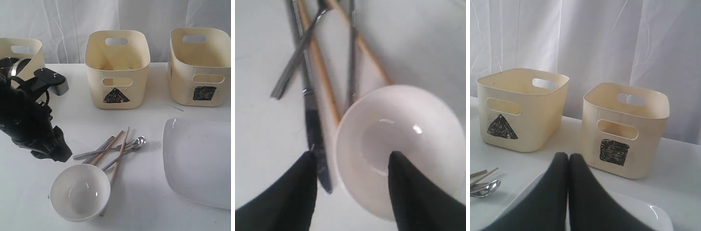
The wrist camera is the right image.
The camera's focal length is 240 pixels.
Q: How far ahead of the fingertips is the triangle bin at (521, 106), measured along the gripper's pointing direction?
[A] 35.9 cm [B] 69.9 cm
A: A
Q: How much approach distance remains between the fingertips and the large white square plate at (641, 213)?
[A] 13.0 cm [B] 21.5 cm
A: B
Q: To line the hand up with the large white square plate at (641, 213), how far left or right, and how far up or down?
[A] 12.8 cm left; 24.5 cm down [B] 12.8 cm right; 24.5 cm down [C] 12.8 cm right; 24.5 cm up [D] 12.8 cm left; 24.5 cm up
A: B
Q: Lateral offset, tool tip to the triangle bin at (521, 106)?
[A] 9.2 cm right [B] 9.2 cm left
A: B
